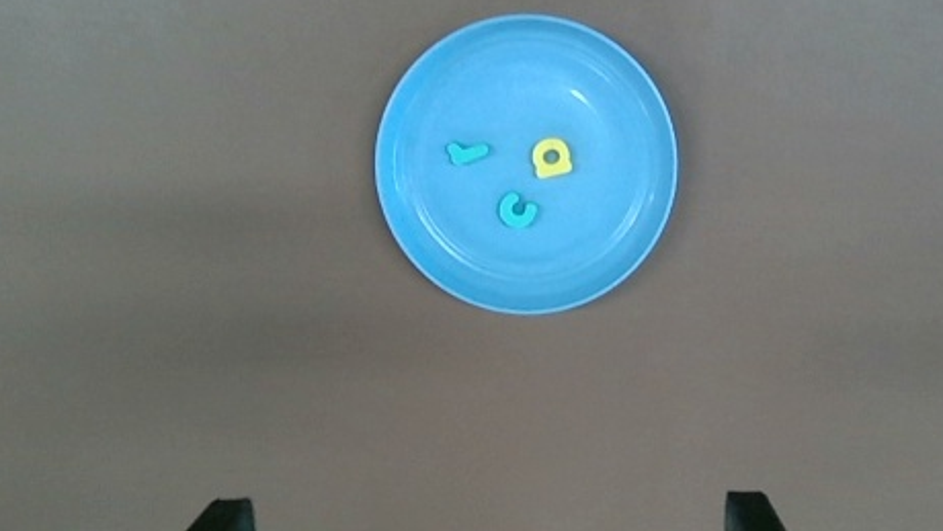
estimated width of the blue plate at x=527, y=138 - 20 centimetres.
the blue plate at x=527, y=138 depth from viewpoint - 53 centimetres.
